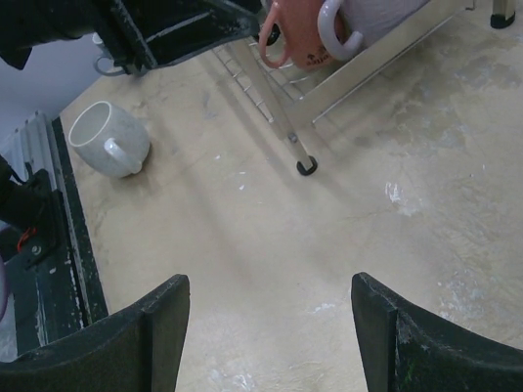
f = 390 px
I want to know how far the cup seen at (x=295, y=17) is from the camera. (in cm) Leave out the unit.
38.8

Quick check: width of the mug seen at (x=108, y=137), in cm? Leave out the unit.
11.2

